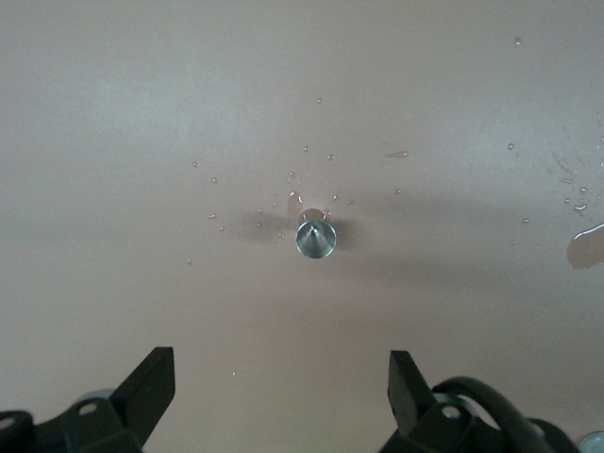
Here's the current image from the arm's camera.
Prompt: Along the viewing direction, how far away is the silver cup located at (315, 238)?
Response: about 438 millimetres

Prompt: Along the viewing direction, how far away is pixel (559, 410)?
Response: about 621 millimetres

Prompt: Along the viewing direction, how far away is pixel (587, 90)?
Response: about 515 millimetres

Prompt: Along the viewing direction, how far away is pixel (506, 49)?
Response: about 503 millimetres

Prompt: Along the viewing direction, how far away is pixel (276, 211)?
Response: about 547 millimetres

Prompt: Along the viewing direction, how far away is pixel (504, 375)?
Response: about 606 millimetres

